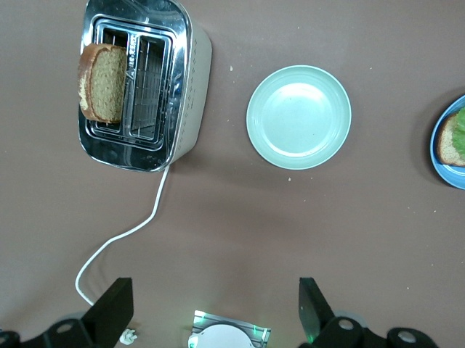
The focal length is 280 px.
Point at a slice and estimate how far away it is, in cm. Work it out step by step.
Location: (102, 61)
Edge pixels: (97, 120), (104, 44)
Size in the image = sqrt((104 - 97)**2 + (120 - 44)**2) = 76 px
Physical size ~ 9.9 cm
Depth = focal length * physical size / size in the image = 280 * 9.9 / 76 = 36.5 cm
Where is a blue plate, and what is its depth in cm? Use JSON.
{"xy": [453, 174], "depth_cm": 55.4}
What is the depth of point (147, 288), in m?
0.708
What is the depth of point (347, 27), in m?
0.511
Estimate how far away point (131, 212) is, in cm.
65.2
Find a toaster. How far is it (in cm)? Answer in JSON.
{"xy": [168, 48], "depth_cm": 37.6}
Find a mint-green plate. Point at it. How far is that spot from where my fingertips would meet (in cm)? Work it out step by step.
Where the fingertips would meet: at (217, 283), depth ~ 16.4 cm
Mint-green plate: at (299, 115), depth ~ 55.5 cm
Forward = object depth - fingertip depth = 55.5 - 16.4 = 39.1 cm
Right of the fingertips ~ 13.8 cm
Down from the fingertips ~ -18.4 cm
Distance = sqrt(forward**2 + right**2 + down**2) = sqrt(39.1**2 + 13.8**2 + (-18.4)**2) = 45.4 cm
